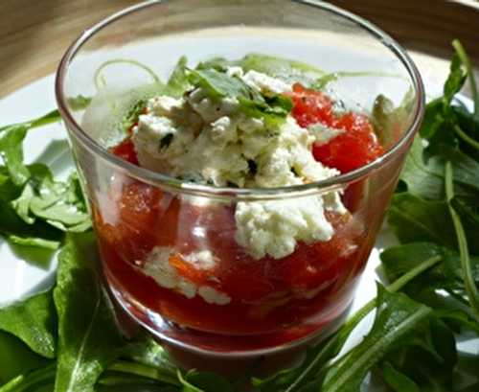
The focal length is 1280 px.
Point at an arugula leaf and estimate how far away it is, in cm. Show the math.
Location: (53, 201)
Edges: (24, 187), (89, 219)
Apparent size = √((89 − 24)² + (219 − 187)²) = 72 px
Physical size ≈ 1.9 cm
Distance = focal length × physical size ÷ apparent size = 1280 × 1.9 ÷ 72 = 33.8 cm
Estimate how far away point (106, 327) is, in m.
0.30
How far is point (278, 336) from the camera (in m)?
0.30
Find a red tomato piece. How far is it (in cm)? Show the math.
Location: (350, 144)
Edges: (321, 162), (373, 129)
Apparent size = √((373 − 321)² + (162 − 129)²) = 62 px
Physical size ≈ 1.5 cm
Distance = focal length × physical size ÷ apparent size = 1280 × 1.5 ÷ 62 = 31.0 cm
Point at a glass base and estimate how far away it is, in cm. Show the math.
Location: (224, 343)
Edges: (121, 307), (333, 332)
Apparent size = √((333 − 121)² + (332 − 307)²) = 213 px
Physical size ≈ 5.1 cm
Distance = focal length × physical size ÷ apparent size = 1280 × 5.1 ÷ 213 = 30.6 cm
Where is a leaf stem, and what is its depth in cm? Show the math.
Location: (145, 372)
Edges: (111, 364), (179, 383)
Apparent size = √((179 − 111)² + (383 − 364)²) = 71 px
Physical size ≈ 1.6 cm
Distance = focal length × physical size ÷ apparent size = 1280 × 1.6 ÷ 71 = 28.8 cm
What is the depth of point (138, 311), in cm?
30.8
